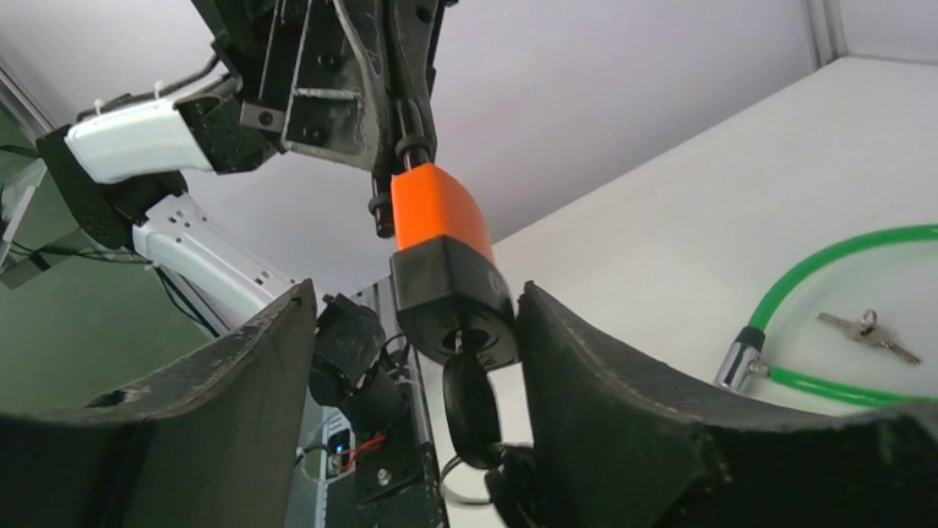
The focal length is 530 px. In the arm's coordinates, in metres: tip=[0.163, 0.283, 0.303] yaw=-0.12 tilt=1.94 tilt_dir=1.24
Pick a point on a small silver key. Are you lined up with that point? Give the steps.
Small silver key: at (863, 331)
Going straight down, the gripper lands: below the picture
Offset right in the picture ≈ 0.214 m
Offset up in the picture ≈ 0.192 m
Picture right, in the arm's axes = (cos(yaw), sin(yaw)) = (cos(-0.12), sin(-0.12)) = (0.993, -0.120)
Picture up, in the arm's axes = (-sin(yaw), cos(yaw)) = (0.120, 0.993)
Move = offset right × picture right + offset up × picture up = 0.214 × (0.993, -0.120) + 0.192 × (0.120, 0.993) = (0.236, 0.165) m
Goal = tip + move = (0.163, 0.283) + (0.236, 0.165) = (0.399, 0.448) m
Length of the move = √(0.236² + 0.165²) = 0.288 m
Lined up (within 0.02 m)? 0.288 ≥ 0.02, so no
